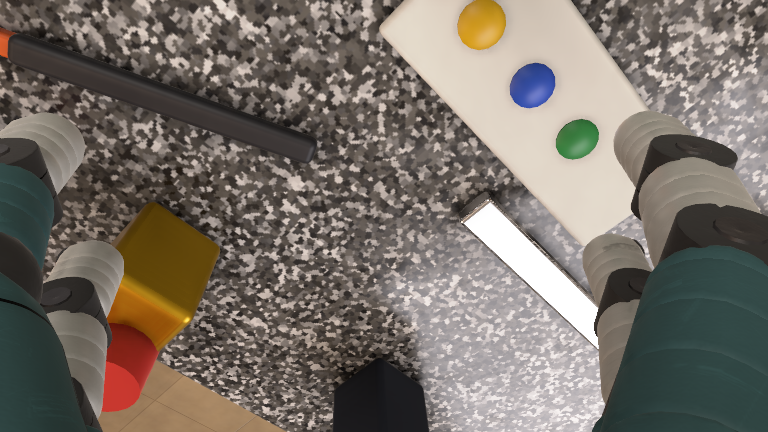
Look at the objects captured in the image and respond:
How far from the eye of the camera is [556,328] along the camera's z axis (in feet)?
1.398

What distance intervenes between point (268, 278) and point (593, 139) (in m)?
0.251

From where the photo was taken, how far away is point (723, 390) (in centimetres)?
5.0

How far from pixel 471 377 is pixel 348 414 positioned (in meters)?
0.117

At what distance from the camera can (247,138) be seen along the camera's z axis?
312mm

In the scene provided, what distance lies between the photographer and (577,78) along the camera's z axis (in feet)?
1.007

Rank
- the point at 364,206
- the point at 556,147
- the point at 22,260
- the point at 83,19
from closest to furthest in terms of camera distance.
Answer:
the point at 22,260 → the point at 83,19 → the point at 556,147 → the point at 364,206

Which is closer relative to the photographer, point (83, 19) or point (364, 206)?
point (83, 19)

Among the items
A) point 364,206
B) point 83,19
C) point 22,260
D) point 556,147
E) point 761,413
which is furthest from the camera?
point 364,206

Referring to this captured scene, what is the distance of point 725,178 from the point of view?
0.304ft

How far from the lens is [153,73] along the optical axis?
30.2 centimetres

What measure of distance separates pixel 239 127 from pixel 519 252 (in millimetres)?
211

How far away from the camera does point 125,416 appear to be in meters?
1.741

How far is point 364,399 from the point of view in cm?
40.6

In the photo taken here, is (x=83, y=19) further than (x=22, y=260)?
Yes

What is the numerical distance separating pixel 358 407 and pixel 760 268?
374 millimetres

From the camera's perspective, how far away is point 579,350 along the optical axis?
1.447ft

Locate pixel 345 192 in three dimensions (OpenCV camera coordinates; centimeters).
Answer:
(-2.7, -1.6, 35.0)

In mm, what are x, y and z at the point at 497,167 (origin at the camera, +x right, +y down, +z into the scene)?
(78, -33, 345)

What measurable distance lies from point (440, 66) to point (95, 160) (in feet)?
0.756

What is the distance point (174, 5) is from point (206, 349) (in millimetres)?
270

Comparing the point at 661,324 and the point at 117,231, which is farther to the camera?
the point at 117,231

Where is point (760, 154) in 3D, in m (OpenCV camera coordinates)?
(0.261, -0.043, 0.349)
